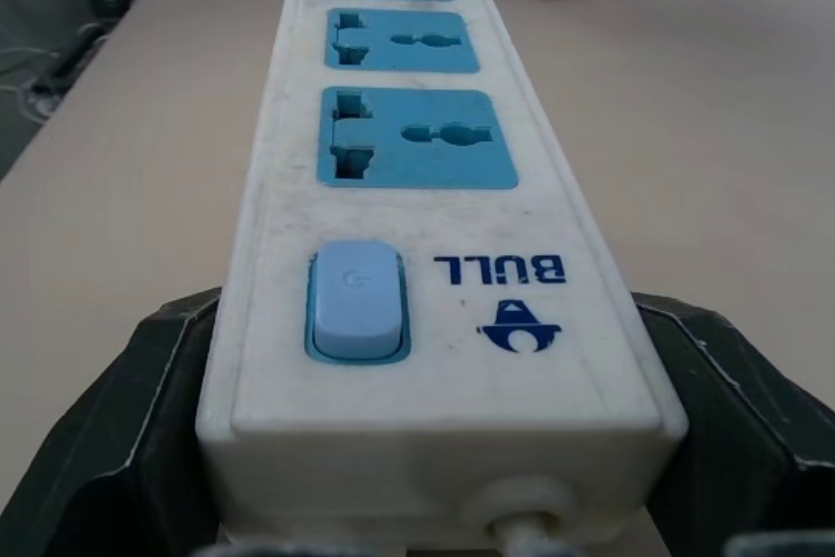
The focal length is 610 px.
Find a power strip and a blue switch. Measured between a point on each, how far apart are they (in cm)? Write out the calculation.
Power strip: pixel (434, 368), depth ≈ 6.6 cm
Blue switch: pixel (355, 303), depth ≈ 6.8 cm
Offset in the image plane ≈ 1.1 cm
Depth offset = 6.8 - 6.6 = 0.2 cm
Total distance = sqrt(offset in the image plane^2 + depth offset^2) = sqrt(1.1^2 + 0.2^2) = 1.1 cm
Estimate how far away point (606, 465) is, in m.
0.066
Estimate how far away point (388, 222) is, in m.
0.083
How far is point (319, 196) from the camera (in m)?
0.087
